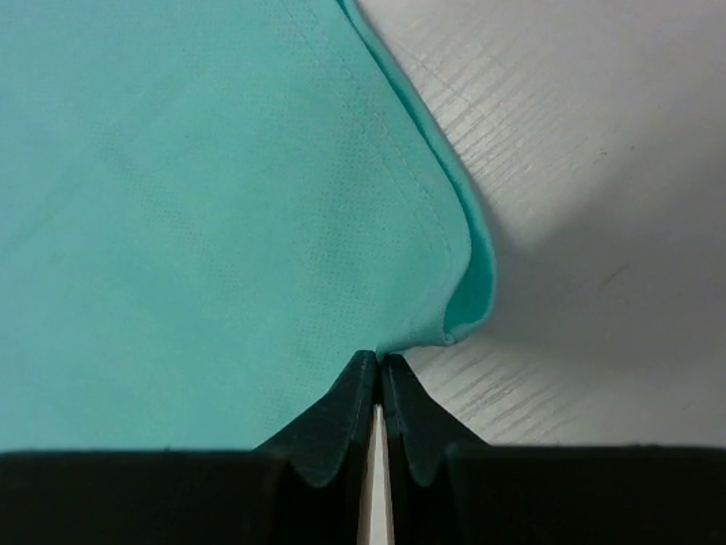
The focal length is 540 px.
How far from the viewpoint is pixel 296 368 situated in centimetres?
19.0

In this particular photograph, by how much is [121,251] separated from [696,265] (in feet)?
0.621

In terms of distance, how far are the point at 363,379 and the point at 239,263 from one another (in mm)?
85

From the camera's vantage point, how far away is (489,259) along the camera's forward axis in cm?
15.2

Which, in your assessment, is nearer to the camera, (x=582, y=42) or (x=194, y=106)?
(x=582, y=42)

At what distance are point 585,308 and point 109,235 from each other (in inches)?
6.64

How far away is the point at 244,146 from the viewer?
0.174 m

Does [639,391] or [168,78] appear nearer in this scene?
[639,391]

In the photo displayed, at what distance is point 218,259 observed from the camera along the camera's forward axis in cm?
18.9

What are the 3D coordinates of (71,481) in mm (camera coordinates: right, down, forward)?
(-18, 13, 33)

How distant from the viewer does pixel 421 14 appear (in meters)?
0.142

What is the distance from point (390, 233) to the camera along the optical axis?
164 millimetres

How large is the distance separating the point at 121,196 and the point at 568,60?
15.5 cm

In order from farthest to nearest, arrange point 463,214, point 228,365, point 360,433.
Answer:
point 228,365, point 463,214, point 360,433

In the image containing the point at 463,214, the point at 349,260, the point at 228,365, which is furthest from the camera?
the point at 228,365

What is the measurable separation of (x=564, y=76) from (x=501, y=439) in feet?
0.348

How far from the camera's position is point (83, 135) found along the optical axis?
0.196 metres

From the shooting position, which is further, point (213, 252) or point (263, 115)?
point (213, 252)

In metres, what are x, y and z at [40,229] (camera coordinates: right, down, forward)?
(-0.128, -0.017, 0.216)

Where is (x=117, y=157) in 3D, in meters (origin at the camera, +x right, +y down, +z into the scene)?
(-0.087, -0.041, 0.193)

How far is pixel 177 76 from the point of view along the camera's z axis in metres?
0.175

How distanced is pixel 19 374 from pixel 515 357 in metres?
0.219

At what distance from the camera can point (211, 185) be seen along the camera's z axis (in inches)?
7.19
